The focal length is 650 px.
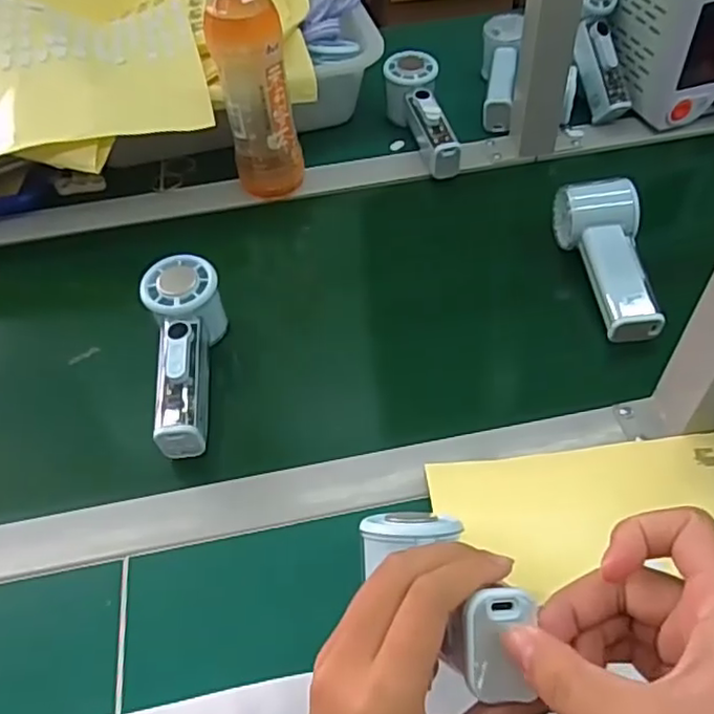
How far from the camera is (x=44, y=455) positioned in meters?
0.655

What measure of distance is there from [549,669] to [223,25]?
1.636 feet

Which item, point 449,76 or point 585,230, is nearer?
point 585,230

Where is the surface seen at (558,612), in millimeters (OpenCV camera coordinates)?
(75, 96, 242)

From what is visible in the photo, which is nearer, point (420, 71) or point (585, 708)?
point (585, 708)

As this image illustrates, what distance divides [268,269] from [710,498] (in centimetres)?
48.2

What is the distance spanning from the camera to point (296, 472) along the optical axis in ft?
1.554

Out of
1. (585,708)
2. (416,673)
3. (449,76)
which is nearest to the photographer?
(585,708)

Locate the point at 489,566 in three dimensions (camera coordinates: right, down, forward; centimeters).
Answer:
(5.2, 8.3, 25.5)

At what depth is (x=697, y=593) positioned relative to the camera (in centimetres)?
21.2

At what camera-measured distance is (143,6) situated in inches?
27.57

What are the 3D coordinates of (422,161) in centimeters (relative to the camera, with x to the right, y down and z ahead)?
(6.7, -20.0, 65.5)

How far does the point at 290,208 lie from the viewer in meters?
0.712

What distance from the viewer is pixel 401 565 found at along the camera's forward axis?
25.1 centimetres

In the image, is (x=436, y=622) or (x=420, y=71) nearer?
(x=436, y=622)

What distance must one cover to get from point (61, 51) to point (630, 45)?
1.858ft

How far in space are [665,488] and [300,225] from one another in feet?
1.520

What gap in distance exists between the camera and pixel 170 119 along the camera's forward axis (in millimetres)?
580

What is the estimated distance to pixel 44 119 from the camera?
56.8 centimetres

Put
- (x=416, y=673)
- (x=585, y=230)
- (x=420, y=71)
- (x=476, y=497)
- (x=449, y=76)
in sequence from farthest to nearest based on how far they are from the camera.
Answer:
1. (x=449, y=76)
2. (x=420, y=71)
3. (x=585, y=230)
4. (x=476, y=497)
5. (x=416, y=673)

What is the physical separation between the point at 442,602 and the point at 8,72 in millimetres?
612

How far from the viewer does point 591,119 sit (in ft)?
2.197

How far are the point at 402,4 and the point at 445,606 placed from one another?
2.334m
